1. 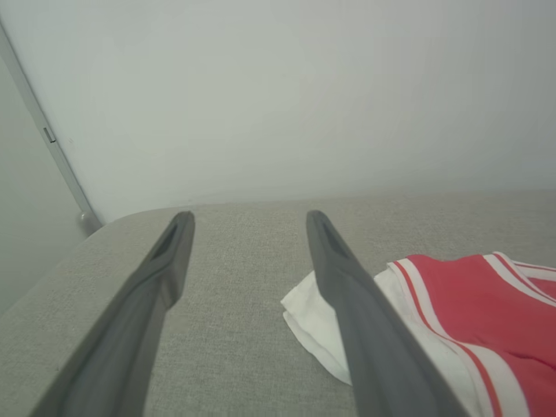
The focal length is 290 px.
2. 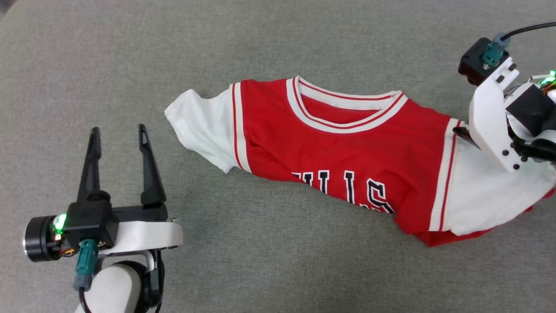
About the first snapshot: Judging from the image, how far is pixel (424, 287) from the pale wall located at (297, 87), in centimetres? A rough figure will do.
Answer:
40 cm
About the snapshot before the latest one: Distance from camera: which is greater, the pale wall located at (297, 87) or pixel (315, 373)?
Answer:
The pale wall located at (297, 87)
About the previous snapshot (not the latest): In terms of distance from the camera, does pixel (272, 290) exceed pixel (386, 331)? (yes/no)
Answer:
Yes
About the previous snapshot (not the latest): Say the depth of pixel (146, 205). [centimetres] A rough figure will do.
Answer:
70 cm
